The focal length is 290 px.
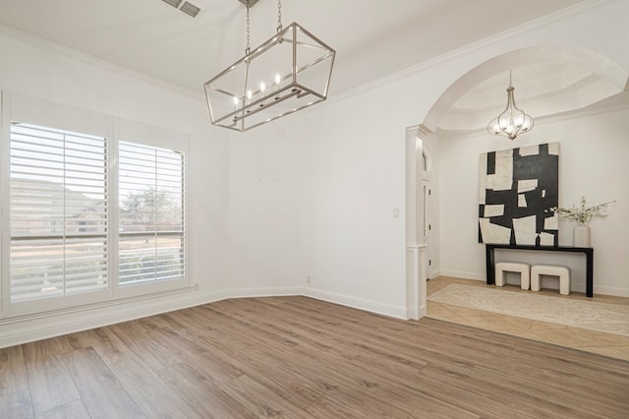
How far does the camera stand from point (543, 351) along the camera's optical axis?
286 cm

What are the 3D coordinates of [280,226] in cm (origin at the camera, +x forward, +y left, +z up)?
(502, 58, -29)

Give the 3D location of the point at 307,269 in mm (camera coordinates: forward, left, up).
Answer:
(5031, 127, -1021)

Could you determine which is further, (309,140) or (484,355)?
(309,140)

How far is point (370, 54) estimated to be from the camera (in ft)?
11.3

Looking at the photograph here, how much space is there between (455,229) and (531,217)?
1407 millimetres

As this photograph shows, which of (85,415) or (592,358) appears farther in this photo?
(592,358)

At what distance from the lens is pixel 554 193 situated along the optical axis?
5.35 metres

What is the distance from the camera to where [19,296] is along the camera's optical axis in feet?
9.82

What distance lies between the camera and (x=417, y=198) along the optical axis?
3889 mm

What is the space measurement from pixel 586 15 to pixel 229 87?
4.00 m

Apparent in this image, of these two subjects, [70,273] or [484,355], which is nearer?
[484,355]

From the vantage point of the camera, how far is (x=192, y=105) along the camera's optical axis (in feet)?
14.5

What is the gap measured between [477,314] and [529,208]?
287 centimetres

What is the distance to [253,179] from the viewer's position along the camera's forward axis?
4906mm

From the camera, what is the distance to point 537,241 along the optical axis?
18.0 ft

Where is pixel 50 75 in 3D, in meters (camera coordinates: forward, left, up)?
(3.24, 2.92, 1.48)

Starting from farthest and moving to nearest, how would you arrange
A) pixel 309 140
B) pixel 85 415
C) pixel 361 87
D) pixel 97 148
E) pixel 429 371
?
pixel 309 140
pixel 361 87
pixel 97 148
pixel 429 371
pixel 85 415

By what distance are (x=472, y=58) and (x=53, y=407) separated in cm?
485

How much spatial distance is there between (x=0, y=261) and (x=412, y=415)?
3955mm

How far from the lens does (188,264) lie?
429 centimetres

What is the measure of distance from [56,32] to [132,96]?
0.92 meters

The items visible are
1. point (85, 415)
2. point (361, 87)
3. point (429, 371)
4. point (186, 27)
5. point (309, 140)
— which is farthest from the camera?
point (309, 140)
